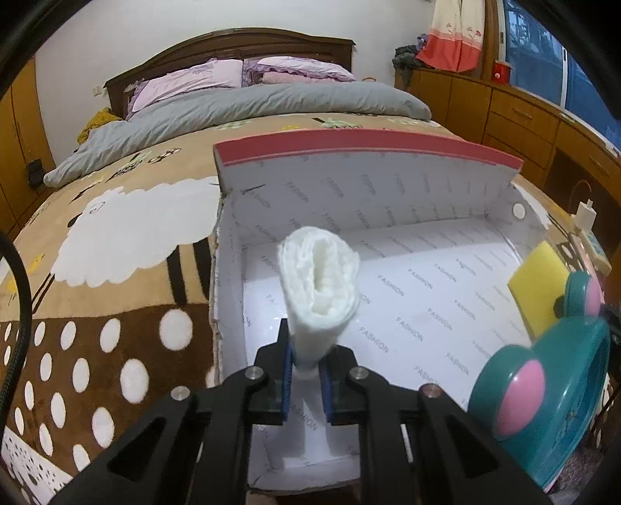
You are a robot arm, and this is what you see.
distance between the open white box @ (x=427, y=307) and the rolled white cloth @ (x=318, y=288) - 11.7 centimetres
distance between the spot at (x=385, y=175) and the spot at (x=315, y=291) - 12.6 centimetres
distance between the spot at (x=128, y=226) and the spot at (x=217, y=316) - 24.4 centimetres
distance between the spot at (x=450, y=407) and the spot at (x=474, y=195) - 21.1 centimetres
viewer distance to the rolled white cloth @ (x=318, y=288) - 7.0 centimetres
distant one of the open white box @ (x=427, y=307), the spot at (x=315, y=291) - the open white box @ (x=427, y=307)
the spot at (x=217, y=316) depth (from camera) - 9.5 centimetres
